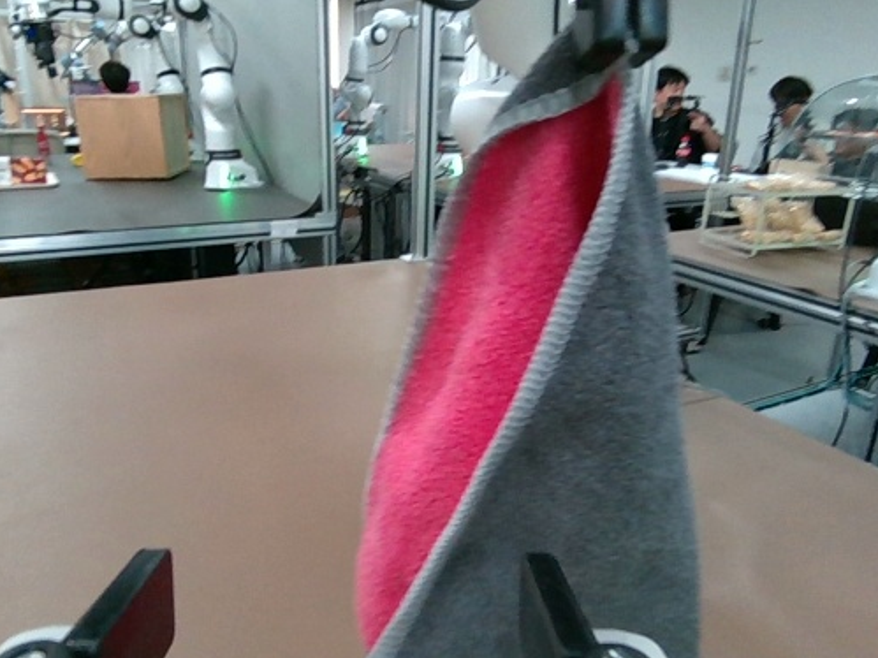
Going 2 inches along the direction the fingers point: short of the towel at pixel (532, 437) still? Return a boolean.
False
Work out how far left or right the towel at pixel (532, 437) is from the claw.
4.9 centimetres to the right.
